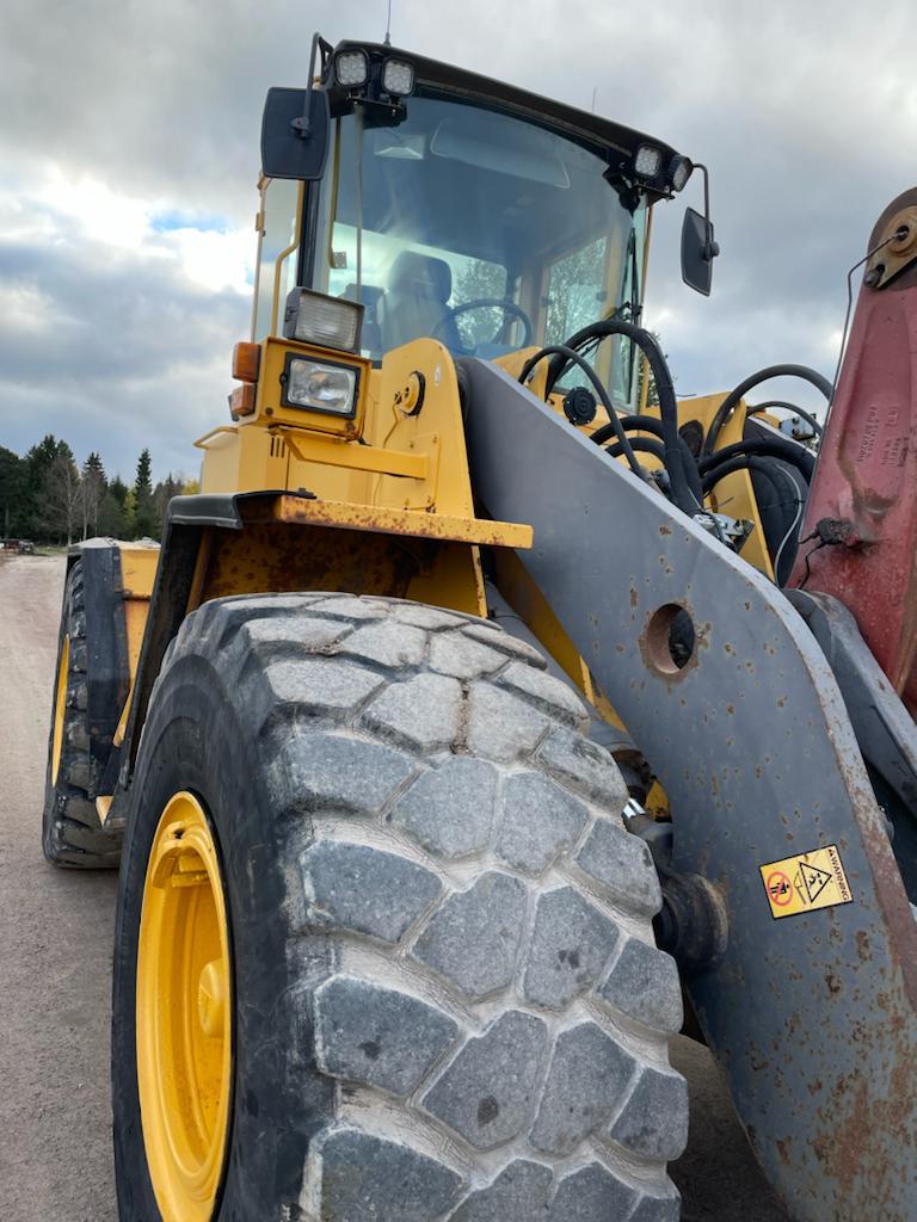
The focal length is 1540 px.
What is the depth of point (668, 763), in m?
3.807
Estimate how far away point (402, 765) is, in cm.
342.4
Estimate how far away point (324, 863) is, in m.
3.303
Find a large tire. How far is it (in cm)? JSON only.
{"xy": [411, 926], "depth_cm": 329.2}
